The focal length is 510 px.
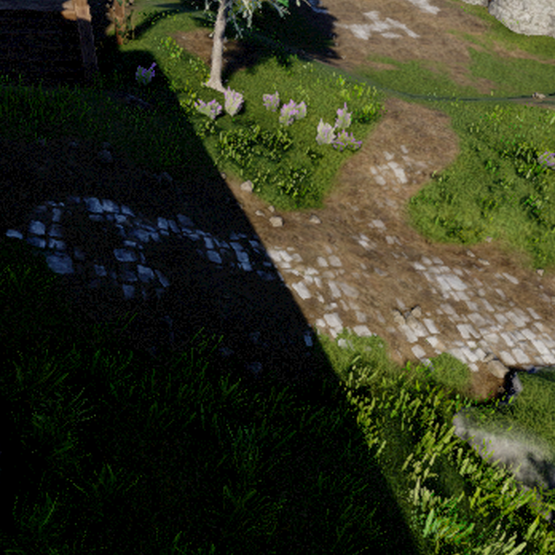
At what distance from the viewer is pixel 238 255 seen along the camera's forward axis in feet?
32.9

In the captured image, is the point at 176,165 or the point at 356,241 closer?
the point at 176,165

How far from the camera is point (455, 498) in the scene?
23.3 feet

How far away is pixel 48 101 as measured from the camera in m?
9.72

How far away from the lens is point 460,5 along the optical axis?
94.0ft

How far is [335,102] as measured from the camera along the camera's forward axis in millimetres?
16074

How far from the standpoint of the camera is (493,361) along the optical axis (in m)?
10.3

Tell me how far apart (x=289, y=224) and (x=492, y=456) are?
5871 millimetres

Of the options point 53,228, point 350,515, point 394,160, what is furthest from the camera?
point 394,160

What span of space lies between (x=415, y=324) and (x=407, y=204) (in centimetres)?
425

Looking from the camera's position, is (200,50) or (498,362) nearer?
(498,362)

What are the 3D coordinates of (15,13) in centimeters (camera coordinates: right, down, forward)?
(-714, -719, 1280)

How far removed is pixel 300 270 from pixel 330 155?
16.8 ft

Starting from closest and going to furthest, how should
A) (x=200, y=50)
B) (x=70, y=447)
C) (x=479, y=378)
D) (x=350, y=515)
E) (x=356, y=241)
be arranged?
(x=70, y=447)
(x=350, y=515)
(x=479, y=378)
(x=356, y=241)
(x=200, y=50)

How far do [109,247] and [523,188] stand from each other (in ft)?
38.3

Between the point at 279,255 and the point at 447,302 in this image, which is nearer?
the point at 279,255

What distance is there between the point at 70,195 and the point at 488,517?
8158mm

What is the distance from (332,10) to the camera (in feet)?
84.4

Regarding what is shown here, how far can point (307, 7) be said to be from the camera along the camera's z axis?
2529 centimetres

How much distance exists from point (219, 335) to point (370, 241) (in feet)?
17.6

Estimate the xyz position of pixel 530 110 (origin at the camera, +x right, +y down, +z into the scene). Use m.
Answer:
(7.82, -5.31, 17.38)

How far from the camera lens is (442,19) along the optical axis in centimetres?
2698

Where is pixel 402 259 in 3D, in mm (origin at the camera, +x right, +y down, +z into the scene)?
(2713, -435, 12013)
